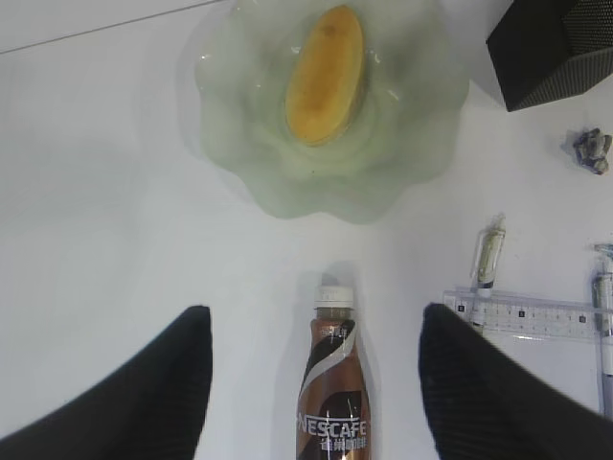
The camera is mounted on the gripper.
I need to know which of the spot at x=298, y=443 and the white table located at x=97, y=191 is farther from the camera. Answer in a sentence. Depth comparison of the spot at x=298, y=443 and the white table located at x=97, y=191: the farther is the white table located at x=97, y=191.
